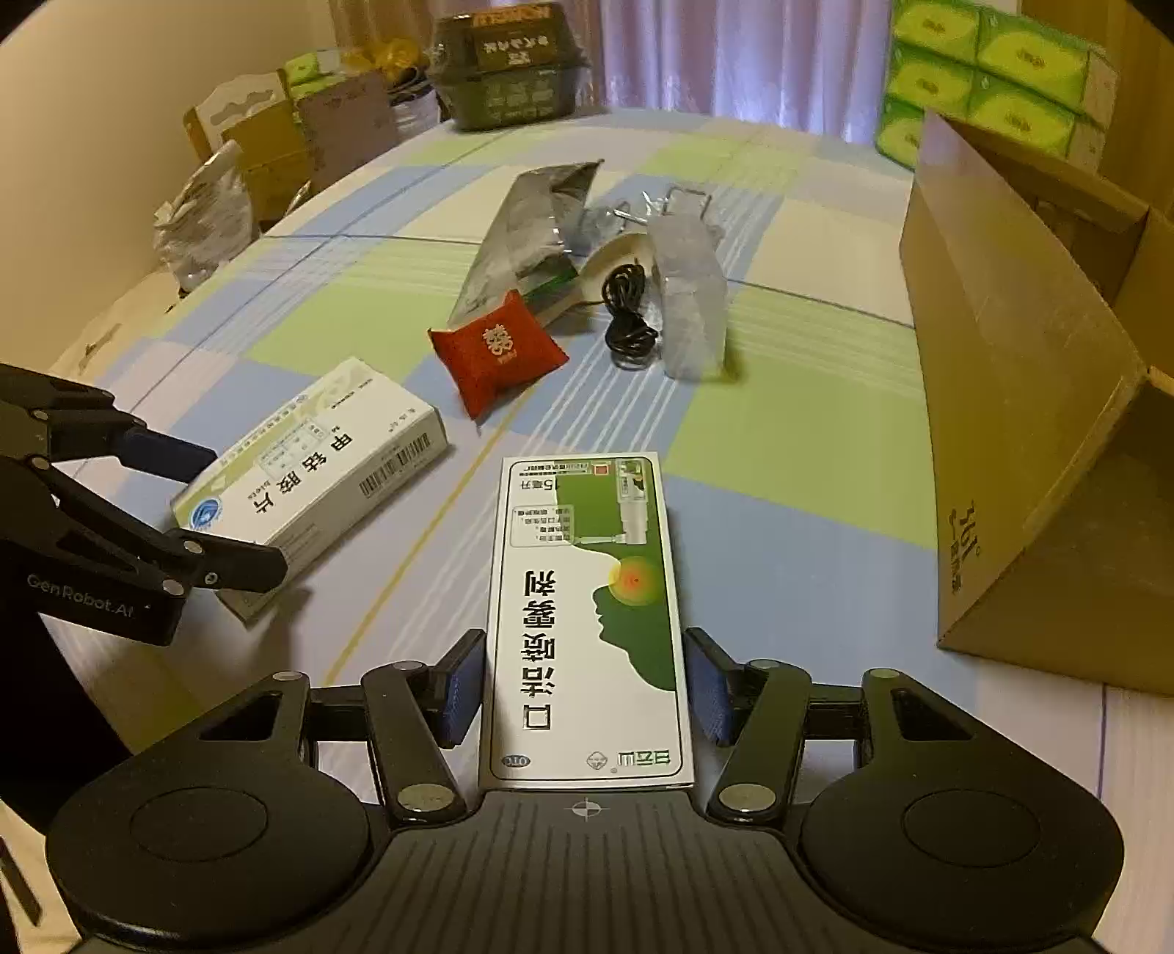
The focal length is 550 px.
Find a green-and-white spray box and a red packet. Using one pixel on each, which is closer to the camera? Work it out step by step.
Green-and-white spray box: pixel (587, 624), depth ≈ 13.2 cm
Red packet: pixel (499, 352), depth ≈ 25.3 cm
Compare the depths: 13.2 < 25.3
Answer: green-and-white spray box
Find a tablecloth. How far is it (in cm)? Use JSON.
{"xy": [793, 439], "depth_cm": 23.7}
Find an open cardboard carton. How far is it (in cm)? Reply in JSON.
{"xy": [1028, 410], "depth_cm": 12.6}
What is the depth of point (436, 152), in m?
0.552
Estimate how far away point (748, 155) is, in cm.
48.6
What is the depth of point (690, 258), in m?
0.244
